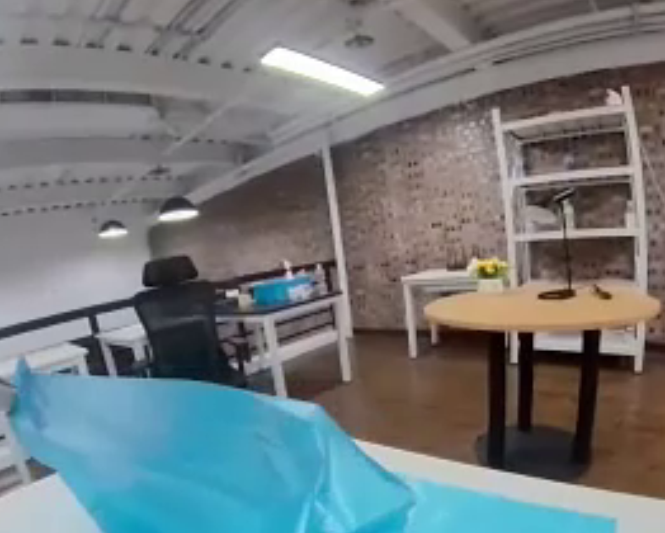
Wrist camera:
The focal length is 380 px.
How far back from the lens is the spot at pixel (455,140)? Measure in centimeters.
384.1 cm
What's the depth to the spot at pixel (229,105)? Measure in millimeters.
3671 mm
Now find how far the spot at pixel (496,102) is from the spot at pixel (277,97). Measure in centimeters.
220.2 cm
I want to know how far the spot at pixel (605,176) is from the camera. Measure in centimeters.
252.7 cm
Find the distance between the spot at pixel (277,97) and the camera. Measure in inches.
161.9 in
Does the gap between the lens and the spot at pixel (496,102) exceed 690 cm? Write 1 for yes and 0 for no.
0
